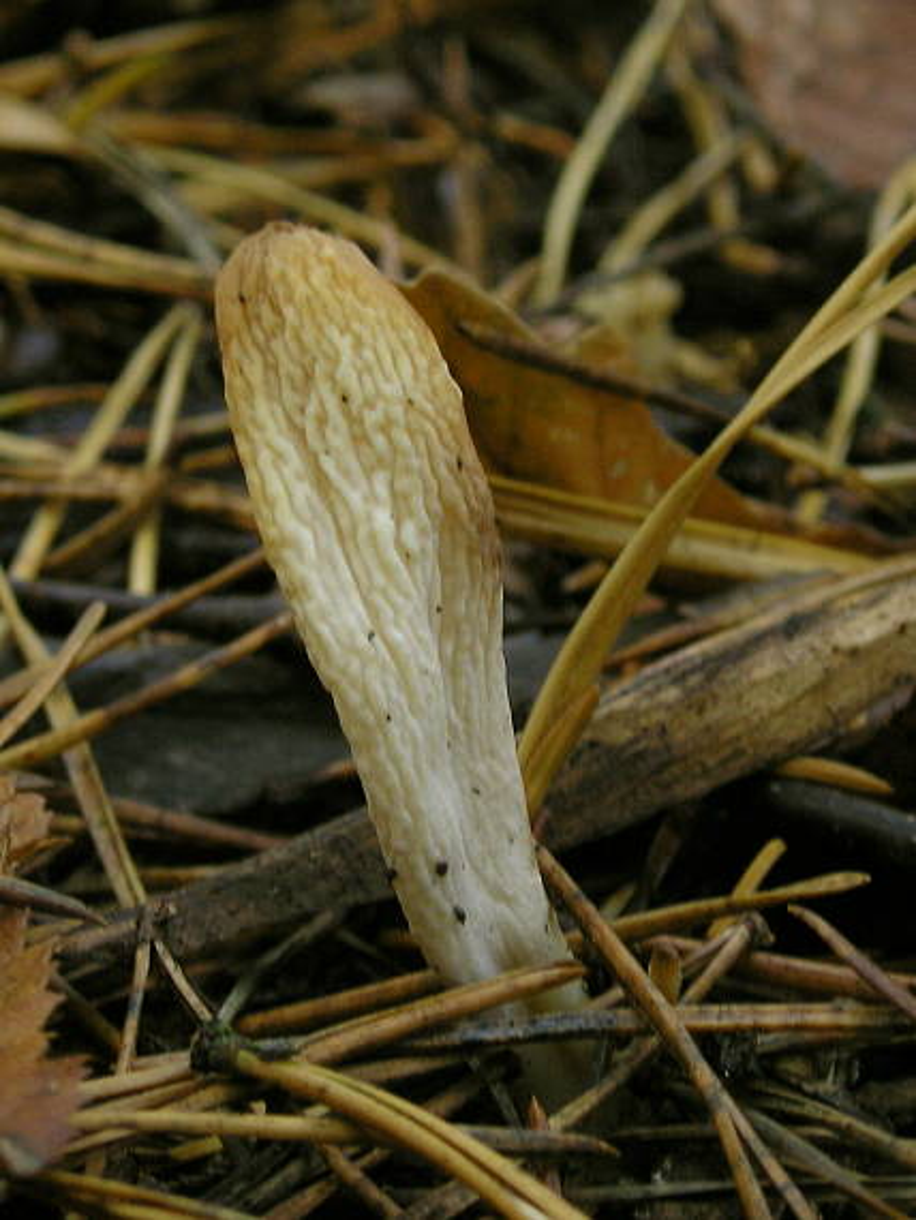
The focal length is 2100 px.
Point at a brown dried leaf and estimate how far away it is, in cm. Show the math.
Position in the image: (561, 412)
Opposite edges: (403, 287), (775, 527)
Span in the image = √((775 - 403)² + (527 - 287)²) = 443 px
Real span ≈ 3.3 cm
Distance = focal length · real span / span in the image = 2100 · 3.3 / 443 = 15.6 cm
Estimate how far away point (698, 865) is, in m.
0.14
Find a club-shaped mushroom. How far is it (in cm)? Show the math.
Position in the image: (390, 583)
Opposite edges: (281, 223), (563, 1090)
Span in the image = √((563 - 281)² + (1090 - 223)²) = 912 px
Real span ≈ 5.4 cm
Distance = focal length · real span / span in the image = 2100 · 5.4 / 912 = 12.4 cm
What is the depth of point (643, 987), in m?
0.12
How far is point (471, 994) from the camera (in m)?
0.12
